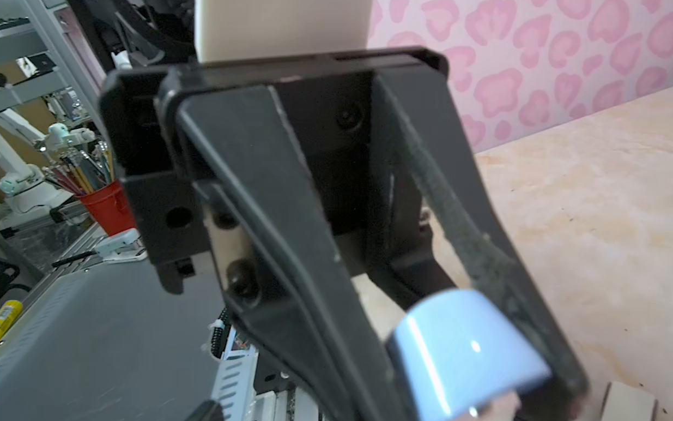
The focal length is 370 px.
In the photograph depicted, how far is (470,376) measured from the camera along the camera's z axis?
0.171 feet

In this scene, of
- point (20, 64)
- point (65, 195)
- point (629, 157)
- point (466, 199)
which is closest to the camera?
point (466, 199)

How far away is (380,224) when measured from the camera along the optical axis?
110 millimetres

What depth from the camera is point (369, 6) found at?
0.357ft

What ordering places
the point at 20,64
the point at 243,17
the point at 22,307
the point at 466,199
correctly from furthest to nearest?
the point at 20,64
the point at 22,307
the point at 243,17
the point at 466,199

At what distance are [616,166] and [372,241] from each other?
0.486 m

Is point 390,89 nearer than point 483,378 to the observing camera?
No

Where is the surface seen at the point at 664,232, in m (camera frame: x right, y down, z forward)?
(0.326, 0.020, 0.339)

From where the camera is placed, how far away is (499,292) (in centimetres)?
6.4

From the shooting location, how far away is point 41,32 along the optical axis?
559mm

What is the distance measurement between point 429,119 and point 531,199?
0.430 metres

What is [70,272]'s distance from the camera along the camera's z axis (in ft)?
2.457

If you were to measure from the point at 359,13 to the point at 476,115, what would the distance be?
2.051 ft

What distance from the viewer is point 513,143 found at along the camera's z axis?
1.925 feet

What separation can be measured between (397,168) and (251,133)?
3.8 centimetres

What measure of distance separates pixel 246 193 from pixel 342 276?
0.024m

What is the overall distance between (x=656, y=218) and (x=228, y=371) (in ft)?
1.533

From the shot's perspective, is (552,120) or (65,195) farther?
(65,195)

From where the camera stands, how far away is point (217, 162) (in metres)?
0.074

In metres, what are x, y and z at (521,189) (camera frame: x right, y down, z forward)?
(0.251, -0.026, 0.475)

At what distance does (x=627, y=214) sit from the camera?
1.223 ft

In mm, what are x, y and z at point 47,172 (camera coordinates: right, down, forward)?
(-533, -66, 727)

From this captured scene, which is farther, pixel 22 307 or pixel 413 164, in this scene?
pixel 22 307
